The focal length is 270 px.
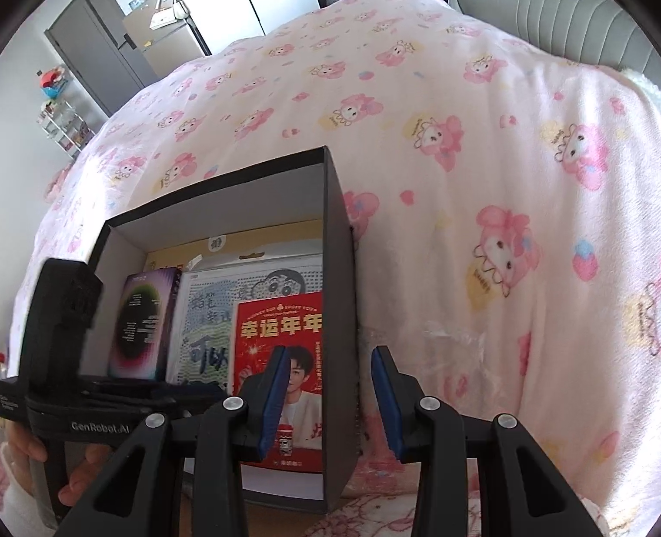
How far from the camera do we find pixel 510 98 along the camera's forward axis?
0.729ft

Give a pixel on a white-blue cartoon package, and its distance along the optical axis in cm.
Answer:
(206,315), 23.2 cm

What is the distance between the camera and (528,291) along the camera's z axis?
17.2 centimetres

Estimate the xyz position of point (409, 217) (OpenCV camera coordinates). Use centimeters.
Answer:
(7.7, -5.0, 25.2)

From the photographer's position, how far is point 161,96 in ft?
2.164

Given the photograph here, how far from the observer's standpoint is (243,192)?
0.759 ft

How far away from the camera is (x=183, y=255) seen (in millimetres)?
297

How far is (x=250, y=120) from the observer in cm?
41.8

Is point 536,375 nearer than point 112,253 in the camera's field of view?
Yes

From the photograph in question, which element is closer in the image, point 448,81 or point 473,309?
point 473,309

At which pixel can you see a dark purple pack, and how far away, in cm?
(141, 320), 24.5 cm

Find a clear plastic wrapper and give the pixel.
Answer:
(450, 333)

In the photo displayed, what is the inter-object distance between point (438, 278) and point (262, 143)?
12.49 inches

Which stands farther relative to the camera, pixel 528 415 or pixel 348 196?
pixel 348 196

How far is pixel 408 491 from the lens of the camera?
157mm

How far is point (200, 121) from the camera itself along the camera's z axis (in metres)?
0.480

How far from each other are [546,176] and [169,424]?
1.026 ft

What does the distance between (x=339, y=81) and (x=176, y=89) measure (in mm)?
623

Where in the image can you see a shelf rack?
(63,120)

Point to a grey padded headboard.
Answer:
[571,20]

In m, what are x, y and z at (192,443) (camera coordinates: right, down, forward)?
(-0.042, 0.052, 0.060)

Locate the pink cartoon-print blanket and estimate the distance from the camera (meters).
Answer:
[484,168], 0.229 meters

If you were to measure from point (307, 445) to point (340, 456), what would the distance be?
0.136ft
